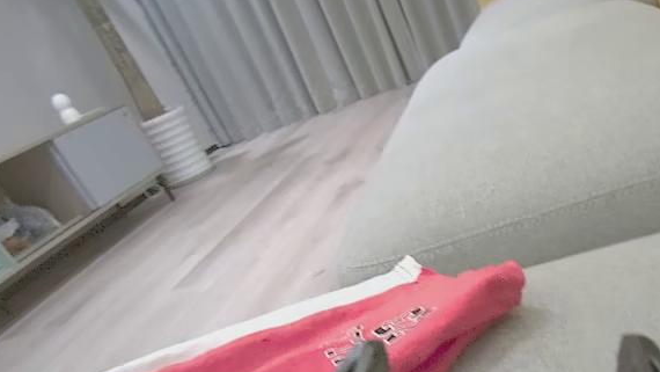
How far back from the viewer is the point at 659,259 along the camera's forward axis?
0.899 feet

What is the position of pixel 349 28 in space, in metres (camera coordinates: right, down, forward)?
(0.137, -0.911, 3.729)

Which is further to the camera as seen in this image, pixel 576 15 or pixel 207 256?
pixel 207 256

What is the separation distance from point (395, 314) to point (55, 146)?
2680 millimetres

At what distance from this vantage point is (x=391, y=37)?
3.667 metres

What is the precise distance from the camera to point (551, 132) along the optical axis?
57.4 cm

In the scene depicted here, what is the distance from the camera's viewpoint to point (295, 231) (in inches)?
75.28

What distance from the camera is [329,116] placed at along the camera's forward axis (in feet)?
12.411

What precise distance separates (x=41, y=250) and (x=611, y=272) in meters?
2.568

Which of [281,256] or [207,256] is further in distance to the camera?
[207,256]

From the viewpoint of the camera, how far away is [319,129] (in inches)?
135.54

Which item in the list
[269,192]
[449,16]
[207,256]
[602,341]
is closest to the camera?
[602,341]

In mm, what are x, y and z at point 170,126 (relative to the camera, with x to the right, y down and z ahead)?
(-791, -280, 3441)

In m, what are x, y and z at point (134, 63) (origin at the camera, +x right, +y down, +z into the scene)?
(-0.971, -0.606, 3.559)

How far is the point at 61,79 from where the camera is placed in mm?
3301

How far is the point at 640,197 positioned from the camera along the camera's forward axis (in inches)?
17.83

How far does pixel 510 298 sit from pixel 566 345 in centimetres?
4.3

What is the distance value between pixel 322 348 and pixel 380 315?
0.035 meters

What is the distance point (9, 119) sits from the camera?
2.974 m

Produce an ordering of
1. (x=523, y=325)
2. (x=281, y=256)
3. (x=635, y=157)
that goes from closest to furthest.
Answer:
(x=523, y=325)
(x=635, y=157)
(x=281, y=256)

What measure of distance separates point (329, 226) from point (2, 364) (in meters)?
1.055

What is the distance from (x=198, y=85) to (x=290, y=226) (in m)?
2.377

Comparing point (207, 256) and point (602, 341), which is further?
point (207, 256)
